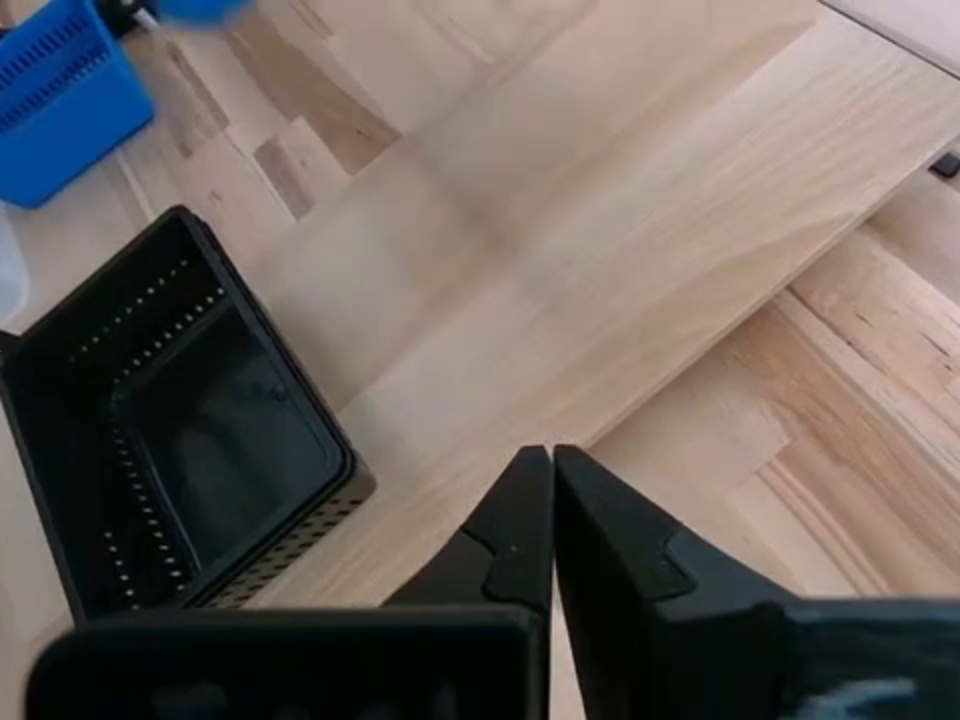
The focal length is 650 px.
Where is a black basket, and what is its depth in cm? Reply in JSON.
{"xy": [197, 473], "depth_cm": 30.9}
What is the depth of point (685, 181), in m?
0.30
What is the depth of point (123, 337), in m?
0.31
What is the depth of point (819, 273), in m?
0.31
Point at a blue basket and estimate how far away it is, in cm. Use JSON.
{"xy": [55, 59], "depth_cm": 52.5}
